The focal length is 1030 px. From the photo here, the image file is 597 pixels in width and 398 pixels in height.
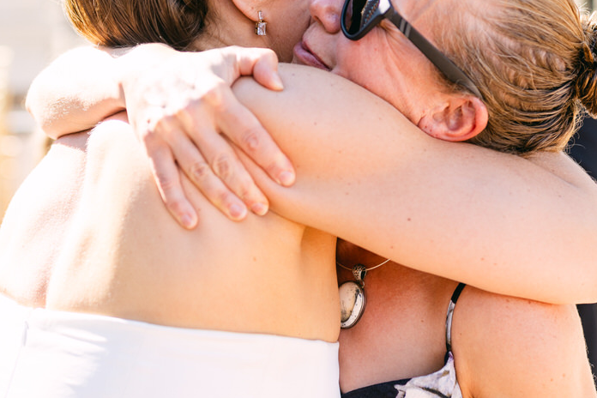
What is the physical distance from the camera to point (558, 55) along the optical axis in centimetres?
125

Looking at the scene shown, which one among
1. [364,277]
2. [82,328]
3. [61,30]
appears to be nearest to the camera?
[82,328]

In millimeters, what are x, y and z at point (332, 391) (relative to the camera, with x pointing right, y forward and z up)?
(42, 1271, -236)

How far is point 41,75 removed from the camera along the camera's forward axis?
1555 mm

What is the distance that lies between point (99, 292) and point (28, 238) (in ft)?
0.61

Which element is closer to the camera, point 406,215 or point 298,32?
point 406,215

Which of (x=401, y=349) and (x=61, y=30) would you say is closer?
(x=401, y=349)

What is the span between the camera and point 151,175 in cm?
120

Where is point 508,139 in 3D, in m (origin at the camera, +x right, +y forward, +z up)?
(0.27, 1.31, 0.08)

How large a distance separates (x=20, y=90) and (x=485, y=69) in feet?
35.8

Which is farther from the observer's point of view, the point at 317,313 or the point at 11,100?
the point at 11,100

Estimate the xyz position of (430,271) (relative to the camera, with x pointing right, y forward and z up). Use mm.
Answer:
(156, 1220, -86)

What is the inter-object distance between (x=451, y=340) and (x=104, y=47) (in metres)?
0.65

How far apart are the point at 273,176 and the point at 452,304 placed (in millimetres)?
304

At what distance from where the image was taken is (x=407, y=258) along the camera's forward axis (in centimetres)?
120

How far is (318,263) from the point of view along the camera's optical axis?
126 centimetres

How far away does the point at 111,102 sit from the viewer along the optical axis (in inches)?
51.9

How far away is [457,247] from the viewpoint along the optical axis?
1183 millimetres

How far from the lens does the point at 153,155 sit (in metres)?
1.18

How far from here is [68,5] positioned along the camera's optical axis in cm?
151

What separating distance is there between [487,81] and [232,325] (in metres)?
0.42

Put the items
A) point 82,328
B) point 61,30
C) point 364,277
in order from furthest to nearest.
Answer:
point 61,30 → point 364,277 → point 82,328

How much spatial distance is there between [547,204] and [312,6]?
39 cm
